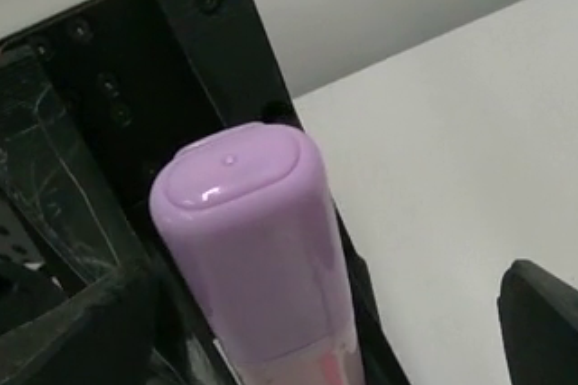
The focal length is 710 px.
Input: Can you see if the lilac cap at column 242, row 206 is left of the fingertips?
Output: yes
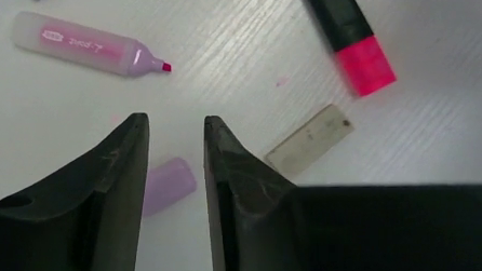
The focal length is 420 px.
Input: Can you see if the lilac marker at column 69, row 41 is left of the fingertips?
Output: yes
